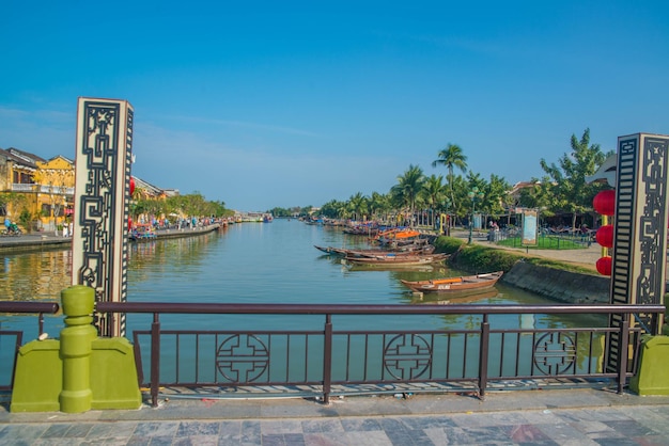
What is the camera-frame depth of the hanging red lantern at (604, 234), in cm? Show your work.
Opposite edges: (607, 224), (607, 248)
Physical size parallel to the image plane ≈ 33.6 cm
Size in the image = 248 − 224 = 24 px
Focal length ≈ 510 px
Distance = focal length × physical size / size in the image = 510 × 33.6 / 24 = 714.0 cm
